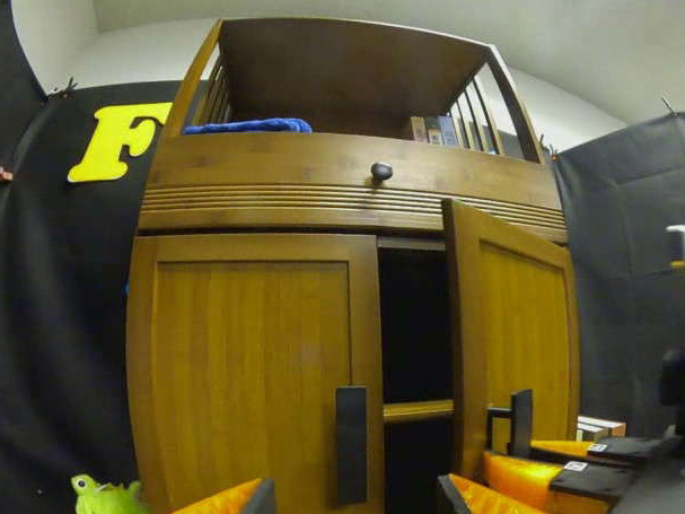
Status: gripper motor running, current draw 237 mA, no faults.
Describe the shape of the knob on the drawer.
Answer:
The knob is round.
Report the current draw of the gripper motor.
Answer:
237 mA
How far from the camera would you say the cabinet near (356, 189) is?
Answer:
436 mm.
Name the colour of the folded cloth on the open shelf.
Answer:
Blue
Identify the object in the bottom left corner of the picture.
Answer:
A green frog toy
